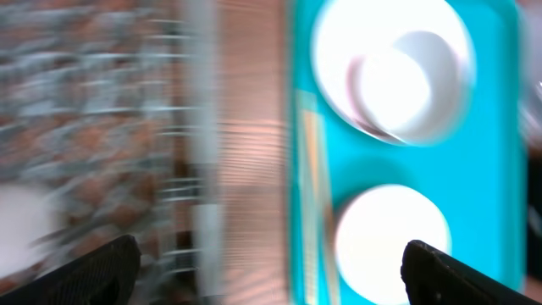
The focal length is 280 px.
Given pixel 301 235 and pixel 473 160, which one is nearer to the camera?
pixel 301 235

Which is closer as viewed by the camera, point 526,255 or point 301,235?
point 301,235

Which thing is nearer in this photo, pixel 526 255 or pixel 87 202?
pixel 87 202

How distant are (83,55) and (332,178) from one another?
11.19 inches

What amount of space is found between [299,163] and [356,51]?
14.6 cm

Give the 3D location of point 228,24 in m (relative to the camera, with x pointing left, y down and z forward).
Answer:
(0.048, -0.141, 0.300)

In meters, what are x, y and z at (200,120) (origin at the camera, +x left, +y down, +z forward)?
(0.075, -0.034, 0.289)

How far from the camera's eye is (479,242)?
356 millimetres

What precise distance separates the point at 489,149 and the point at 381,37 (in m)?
0.208

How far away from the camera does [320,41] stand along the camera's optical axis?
0.296 meters

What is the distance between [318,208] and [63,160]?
0.262 metres

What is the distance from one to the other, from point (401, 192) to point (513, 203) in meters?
0.185

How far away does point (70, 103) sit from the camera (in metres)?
0.258

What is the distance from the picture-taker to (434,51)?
11.70 inches

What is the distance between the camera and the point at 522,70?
354 millimetres

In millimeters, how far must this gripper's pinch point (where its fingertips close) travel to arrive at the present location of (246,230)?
215

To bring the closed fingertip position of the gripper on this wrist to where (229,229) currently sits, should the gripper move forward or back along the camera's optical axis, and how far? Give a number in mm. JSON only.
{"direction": "forward", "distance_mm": 204}

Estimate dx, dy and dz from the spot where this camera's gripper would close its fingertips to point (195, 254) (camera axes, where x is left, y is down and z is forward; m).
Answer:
(0.077, 0.069, 0.184)

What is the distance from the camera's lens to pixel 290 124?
0.312 meters

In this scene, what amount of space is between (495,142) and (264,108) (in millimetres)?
310

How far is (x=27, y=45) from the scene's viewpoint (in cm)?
25.3

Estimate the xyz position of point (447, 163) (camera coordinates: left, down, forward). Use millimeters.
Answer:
(-223, 13, 346)

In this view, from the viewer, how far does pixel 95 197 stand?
266mm

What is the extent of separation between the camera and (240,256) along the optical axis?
30.2 cm

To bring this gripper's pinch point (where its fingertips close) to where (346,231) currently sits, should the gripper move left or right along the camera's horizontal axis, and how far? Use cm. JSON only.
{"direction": "right", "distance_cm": 7.6}
